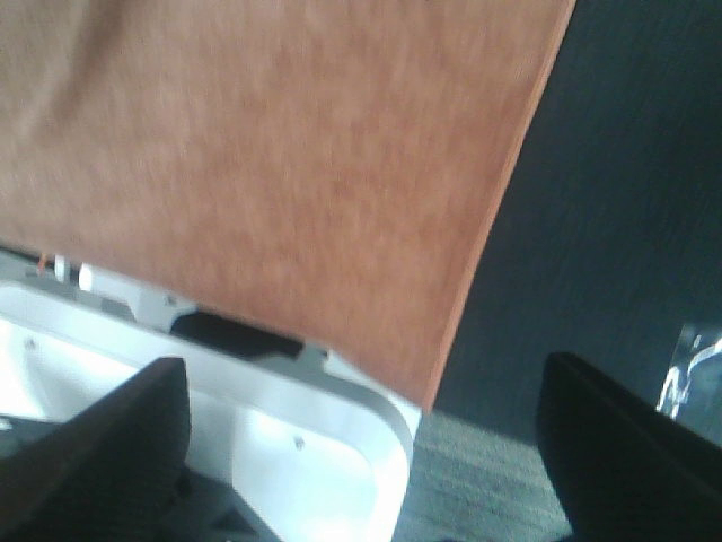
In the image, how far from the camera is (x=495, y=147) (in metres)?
0.258

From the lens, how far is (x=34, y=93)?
0.293 m

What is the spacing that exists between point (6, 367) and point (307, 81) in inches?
17.06

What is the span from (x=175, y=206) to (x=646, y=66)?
0.230 metres

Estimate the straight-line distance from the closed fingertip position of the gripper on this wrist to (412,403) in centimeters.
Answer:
18.4

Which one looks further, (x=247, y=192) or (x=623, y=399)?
(x=247, y=192)

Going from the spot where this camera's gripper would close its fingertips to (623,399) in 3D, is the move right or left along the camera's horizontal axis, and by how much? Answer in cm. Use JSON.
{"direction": "right", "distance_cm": 4.5}

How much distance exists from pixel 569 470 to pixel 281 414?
0.412 m

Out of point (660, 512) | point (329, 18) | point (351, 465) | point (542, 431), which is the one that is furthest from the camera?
point (351, 465)

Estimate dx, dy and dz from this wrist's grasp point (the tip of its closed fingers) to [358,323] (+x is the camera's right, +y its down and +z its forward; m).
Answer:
(-0.002, 0.006, 0.170)

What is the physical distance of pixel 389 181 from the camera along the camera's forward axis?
27.0 cm

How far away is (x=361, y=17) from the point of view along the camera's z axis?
0.255 m

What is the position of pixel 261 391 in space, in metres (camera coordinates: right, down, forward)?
(-0.087, 0.122, 0.492)

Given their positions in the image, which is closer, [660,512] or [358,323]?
[660,512]

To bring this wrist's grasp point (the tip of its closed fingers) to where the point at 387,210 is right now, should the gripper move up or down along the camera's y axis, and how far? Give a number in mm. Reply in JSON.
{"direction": "up", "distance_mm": 51}

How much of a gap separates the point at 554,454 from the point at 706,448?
3.3 cm

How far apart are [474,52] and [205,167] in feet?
0.462

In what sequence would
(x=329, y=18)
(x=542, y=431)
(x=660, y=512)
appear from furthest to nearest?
(x=329, y=18), (x=542, y=431), (x=660, y=512)

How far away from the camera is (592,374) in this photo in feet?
0.353

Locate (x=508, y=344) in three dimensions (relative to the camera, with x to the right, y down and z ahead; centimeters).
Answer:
(7.3, 4.6, 28.1)

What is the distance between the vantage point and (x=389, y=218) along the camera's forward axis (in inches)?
10.82

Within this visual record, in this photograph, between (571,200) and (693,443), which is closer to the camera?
(693,443)

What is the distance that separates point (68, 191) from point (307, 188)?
13.1 cm

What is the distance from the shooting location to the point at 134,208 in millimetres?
298

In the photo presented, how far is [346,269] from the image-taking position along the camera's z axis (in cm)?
28.4

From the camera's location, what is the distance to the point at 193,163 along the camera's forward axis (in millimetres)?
287

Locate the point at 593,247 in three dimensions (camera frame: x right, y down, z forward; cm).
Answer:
(10.7, -0.2, 26.2)
